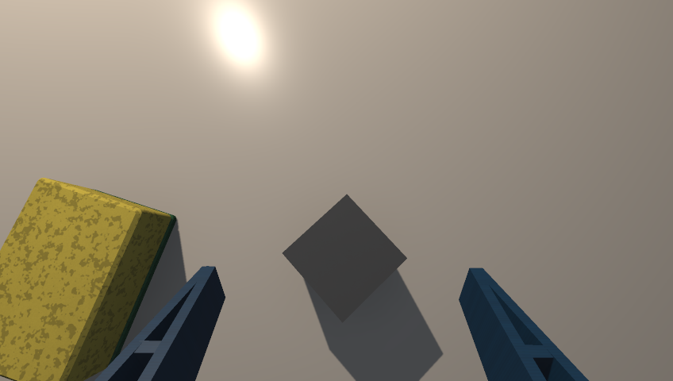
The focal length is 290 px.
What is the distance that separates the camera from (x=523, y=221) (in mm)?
202

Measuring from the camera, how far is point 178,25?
0.23 m

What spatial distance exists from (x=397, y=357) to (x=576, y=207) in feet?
0.54

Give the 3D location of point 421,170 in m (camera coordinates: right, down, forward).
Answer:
(0.061, -0.015, 0.208)

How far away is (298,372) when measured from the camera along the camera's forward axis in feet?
0.59

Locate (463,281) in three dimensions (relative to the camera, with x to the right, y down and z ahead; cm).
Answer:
(8.6, 6.1, 19.3)

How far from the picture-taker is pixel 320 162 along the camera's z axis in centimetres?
20.8

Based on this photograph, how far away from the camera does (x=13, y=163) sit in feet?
0.67

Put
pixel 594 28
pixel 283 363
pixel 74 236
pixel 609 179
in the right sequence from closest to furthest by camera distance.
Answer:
1. pixel 74 236
2. pixel 283 363
3. pixel 609 179
4. pixel 594 28

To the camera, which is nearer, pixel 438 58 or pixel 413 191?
pixel 413 191

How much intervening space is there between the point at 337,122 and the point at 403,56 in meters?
0.08

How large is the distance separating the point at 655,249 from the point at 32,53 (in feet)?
1.58

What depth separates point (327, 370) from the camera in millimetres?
182

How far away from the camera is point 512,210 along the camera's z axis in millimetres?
203

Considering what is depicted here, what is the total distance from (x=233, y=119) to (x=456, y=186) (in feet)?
0.56

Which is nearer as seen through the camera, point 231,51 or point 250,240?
point 250,240

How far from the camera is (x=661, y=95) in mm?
222
